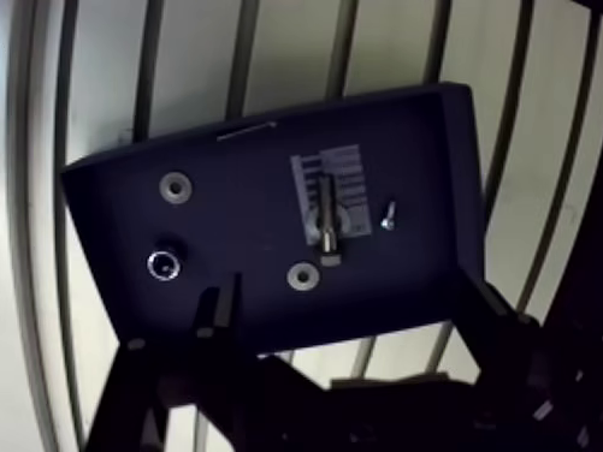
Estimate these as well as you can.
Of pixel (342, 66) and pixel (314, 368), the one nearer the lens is pixel (342, 66).
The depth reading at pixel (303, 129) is 23.2 cm.
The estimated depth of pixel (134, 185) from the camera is 23.9 cm.
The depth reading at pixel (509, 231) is 26.2 cm.
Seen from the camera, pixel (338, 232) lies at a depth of 24.6 cm.
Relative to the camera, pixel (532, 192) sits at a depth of 25.4 cm.
